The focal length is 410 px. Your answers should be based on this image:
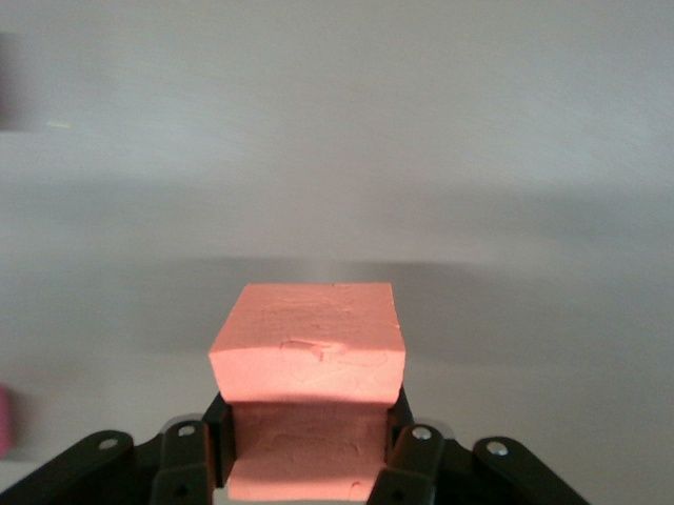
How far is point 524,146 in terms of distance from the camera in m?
0.257

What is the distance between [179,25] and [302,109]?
0.092 metres

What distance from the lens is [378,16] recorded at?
245 millimetres

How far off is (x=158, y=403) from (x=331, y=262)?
0.174m

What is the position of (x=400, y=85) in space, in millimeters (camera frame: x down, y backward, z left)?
(-106, -253, -38)

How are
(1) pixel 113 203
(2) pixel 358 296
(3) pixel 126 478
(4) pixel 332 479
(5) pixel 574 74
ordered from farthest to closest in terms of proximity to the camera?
1. (1) pixel 113 203
2. (5) pixel 574 74
3. (2) pixel 358 296
4. (4) pixel 332 479
5. (3) pixel 126 478

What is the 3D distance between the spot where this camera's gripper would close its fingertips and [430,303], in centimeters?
14.1

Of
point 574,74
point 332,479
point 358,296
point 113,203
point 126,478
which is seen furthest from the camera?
point 113,203

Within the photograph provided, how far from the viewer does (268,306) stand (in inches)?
6.15

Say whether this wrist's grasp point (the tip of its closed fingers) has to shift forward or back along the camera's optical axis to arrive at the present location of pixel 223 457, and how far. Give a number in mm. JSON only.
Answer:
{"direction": "back", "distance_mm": 40}

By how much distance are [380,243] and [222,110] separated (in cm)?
13.4

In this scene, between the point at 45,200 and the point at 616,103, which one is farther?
the point at 45,200

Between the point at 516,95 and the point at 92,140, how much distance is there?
0.276 meters

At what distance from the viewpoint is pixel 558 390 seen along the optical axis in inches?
11.43

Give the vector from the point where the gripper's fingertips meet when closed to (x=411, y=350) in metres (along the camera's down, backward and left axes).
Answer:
(0.004, -0.125, -0.061)

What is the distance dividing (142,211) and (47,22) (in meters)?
0.128

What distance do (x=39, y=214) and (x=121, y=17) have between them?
0.144m

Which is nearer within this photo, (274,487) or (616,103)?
(274,487)

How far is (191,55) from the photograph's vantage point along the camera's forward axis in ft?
0.835

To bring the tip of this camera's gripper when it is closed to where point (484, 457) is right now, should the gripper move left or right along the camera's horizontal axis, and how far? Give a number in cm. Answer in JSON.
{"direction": "right", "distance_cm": 4.8}

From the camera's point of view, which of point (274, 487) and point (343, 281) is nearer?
point (274, 487)

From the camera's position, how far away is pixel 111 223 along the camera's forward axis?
0.281 meters

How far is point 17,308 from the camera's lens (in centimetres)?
29.8

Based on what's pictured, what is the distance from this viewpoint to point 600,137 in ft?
0.830

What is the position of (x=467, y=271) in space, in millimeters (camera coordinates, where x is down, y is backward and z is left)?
(10, -275, -86)

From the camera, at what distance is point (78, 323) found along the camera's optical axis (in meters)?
0.298

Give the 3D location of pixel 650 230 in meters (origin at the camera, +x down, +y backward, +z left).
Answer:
(-0.017, -0.264, -0.202)
